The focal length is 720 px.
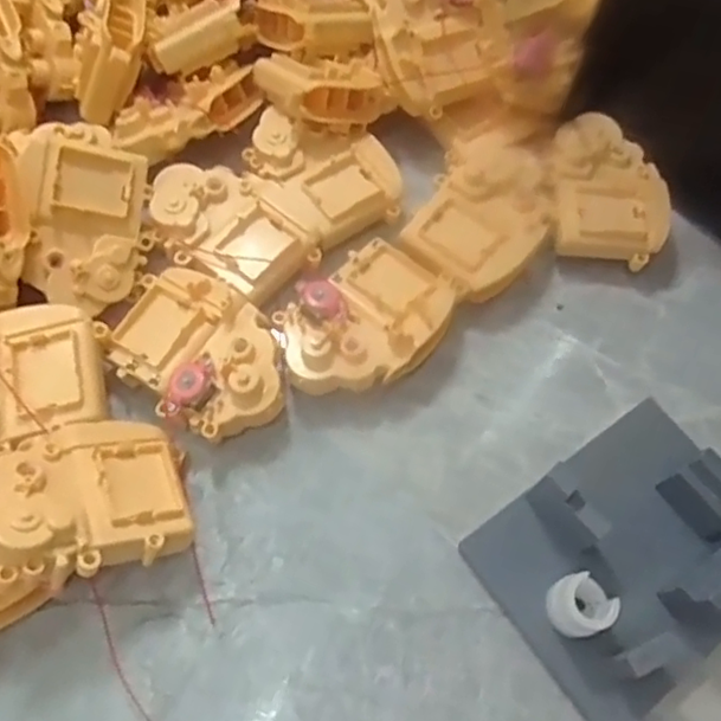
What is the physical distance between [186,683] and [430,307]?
22.1 centimetres

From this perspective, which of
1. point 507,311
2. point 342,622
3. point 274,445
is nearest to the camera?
point 342,622

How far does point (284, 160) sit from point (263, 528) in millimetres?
215

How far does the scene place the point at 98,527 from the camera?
32.3cm

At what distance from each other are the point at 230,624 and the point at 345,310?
0.552 feet

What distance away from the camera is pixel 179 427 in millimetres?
387

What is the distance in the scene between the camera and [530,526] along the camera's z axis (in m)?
0.368

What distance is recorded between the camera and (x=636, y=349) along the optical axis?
42.7 cm

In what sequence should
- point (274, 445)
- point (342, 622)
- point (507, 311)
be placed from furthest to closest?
point (507, 311)
point (274, 445)
point (342, 622)

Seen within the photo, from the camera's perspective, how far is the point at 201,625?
353 mm

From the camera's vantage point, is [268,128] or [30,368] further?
[268,128]

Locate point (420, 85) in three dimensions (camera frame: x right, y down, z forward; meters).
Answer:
(0.037, -0.169, 0.435)

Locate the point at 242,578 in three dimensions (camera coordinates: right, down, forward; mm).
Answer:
(-58, 107, 362)

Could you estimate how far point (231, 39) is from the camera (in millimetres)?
432

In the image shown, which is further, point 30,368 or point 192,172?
point 192,172

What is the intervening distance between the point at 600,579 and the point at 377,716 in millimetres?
124

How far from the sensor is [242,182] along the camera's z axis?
17.01 inches

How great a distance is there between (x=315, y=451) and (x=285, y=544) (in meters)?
0.051

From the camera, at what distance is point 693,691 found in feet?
1.136

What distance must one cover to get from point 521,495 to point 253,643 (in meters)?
0.149

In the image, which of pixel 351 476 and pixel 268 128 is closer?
pixel 351 476

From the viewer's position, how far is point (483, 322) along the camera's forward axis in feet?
1.401

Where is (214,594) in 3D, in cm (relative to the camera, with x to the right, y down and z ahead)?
(-7.1, 11.3, 35.9)
